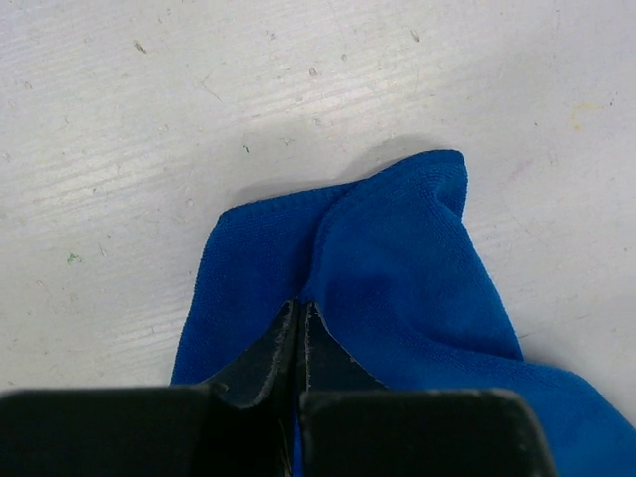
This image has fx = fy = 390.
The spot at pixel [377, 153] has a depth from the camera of 16 cm.
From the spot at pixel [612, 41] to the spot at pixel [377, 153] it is 11 cm.
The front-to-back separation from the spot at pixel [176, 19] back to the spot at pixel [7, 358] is 2 cm.
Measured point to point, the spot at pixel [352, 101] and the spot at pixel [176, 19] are 7 cm apart.
